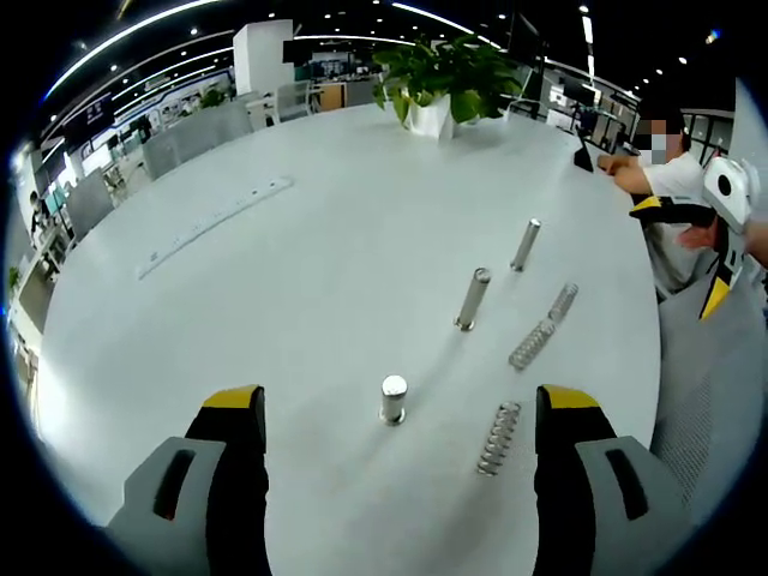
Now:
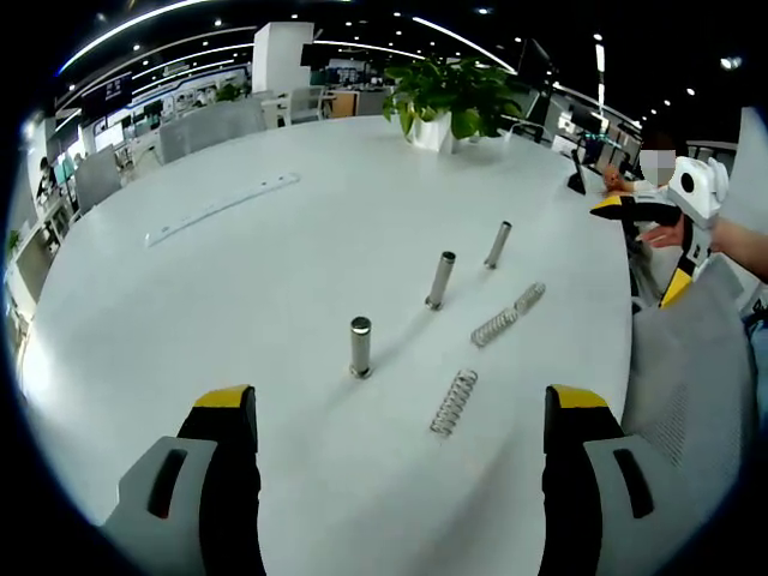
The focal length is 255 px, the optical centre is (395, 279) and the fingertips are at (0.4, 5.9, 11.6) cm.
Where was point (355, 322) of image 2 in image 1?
[387, 384]
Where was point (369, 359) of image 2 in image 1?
[403, 408]
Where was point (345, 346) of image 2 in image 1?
[374, 390]
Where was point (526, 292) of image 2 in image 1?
[558, 297]
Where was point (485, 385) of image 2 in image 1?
[527, 414]
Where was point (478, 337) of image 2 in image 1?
[516, 360]
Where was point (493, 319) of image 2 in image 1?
[530, 336]
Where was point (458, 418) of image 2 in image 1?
[502, 456]
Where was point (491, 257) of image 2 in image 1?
[518, 259]
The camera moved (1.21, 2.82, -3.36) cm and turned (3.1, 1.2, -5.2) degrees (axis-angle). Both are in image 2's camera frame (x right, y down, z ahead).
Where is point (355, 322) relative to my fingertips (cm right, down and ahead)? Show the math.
In image 1: (387, 384)
Lens distortion: small
Without the rotation = (387, 384) rotated by (-3.1, -1.2, 5.2) degrees = (371, 399)
Parallax in y = 399 - 322 = 77 px
Pixels from centre = 399 - 279 = 120 px
Depth = (focal length * move down - pixels from centre * move ahead) / parallax = (255 * 2.82 - 120 * (-3.36)) / 77 = (719.1 - (-403.2)) / 77 = 1122.3 / 77 = 14.6 cm
Right of the camera = (x - centre x) * depth / focal length = (355 - 395) * 14.6 / 255 = -2.3 cm
Down from the camera = (y - centre y) * depth / focal length = (322 - 279) * 14.6 / 255 = 2.5 cm
From the fingertips = (right, down, depth) - fingertips = (-2.3, 2.5, 14.6) - (0.4, 5.9, 11.6) = (-2.7, -3.4, 3.0) cm
Between the fingers? no
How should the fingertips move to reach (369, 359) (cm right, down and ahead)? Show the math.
In image 1: (403, 408)
Lens distortion: too large to triangulate
Depth ≈ 16.4 cm
Right of the camera ≈ -1.8 cm
Down from the camera ≈ 5.3 cm
From the fingertips = (right, down, depth) - fingertips = (-1.8, 5.3, 16.4) - (0.4, 5.9, 11.6) = (-2.2, -0.6, 4.8) cm
Between the fingers? no
